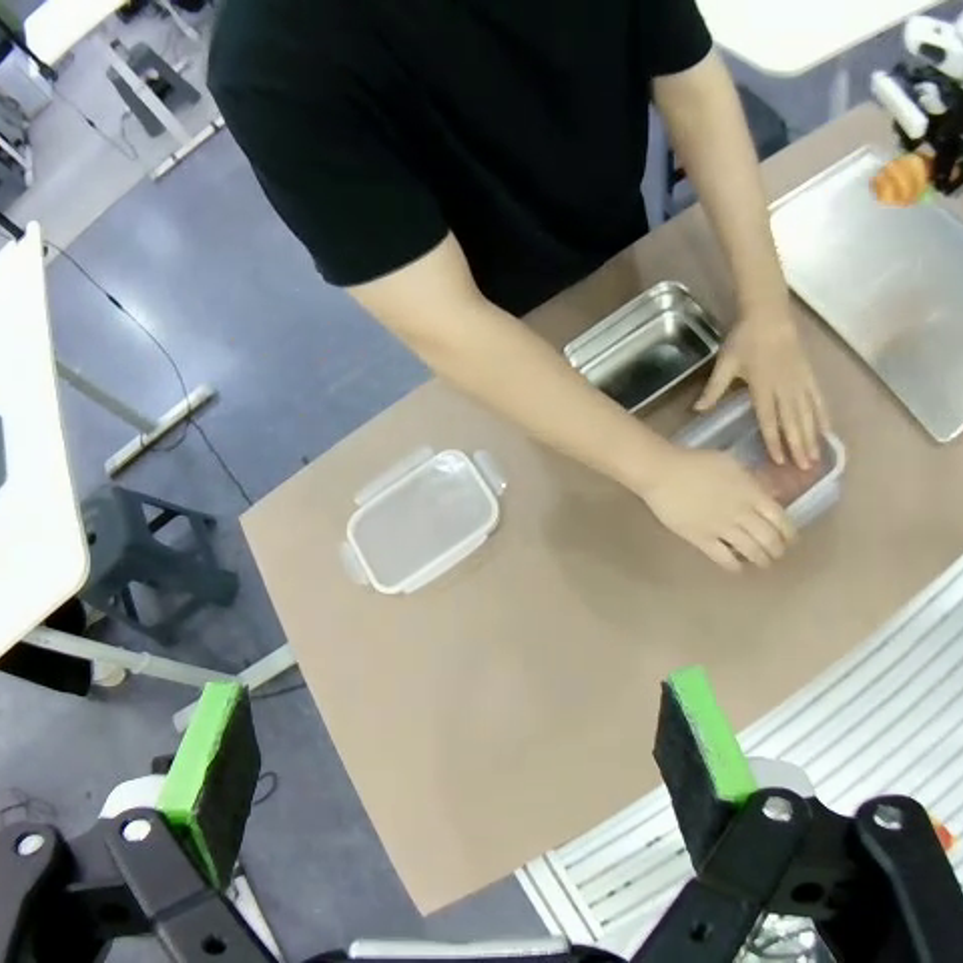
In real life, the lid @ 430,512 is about 22.2 cm long.
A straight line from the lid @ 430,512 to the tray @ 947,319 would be 72.2 cm long.
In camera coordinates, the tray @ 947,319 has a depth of 77.0 cm.
